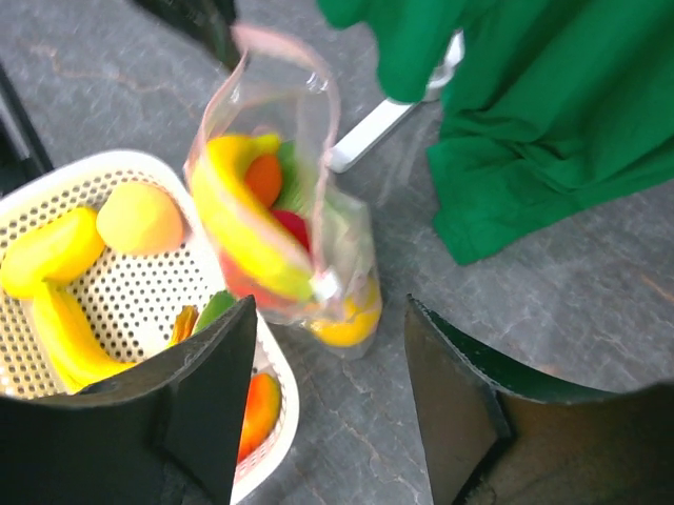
Robot, is the yellow fruit located at (57,251) under 12 inches from your finger tips?

No.

